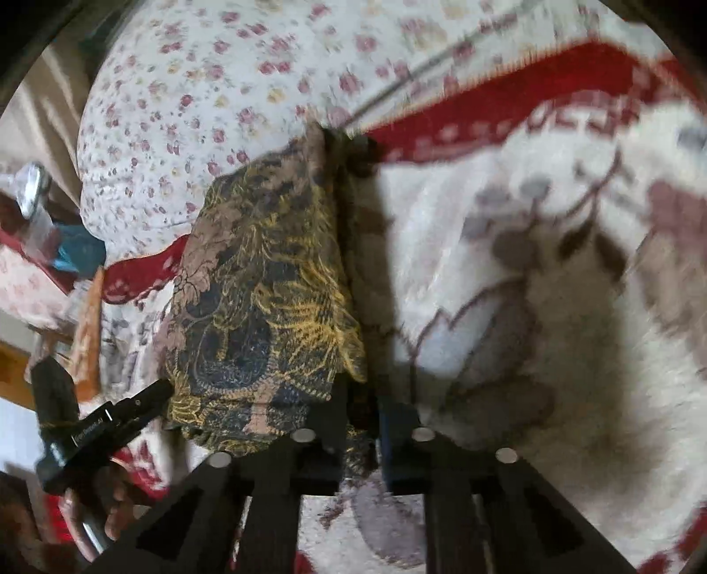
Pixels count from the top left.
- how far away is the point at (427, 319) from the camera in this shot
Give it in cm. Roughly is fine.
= 14
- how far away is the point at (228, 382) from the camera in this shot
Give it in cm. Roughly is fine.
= 16
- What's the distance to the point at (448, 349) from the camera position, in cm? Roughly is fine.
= 13
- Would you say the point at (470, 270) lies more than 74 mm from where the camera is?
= Yes.
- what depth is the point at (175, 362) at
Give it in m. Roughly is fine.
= 0.20
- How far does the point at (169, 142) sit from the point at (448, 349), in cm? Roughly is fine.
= 57
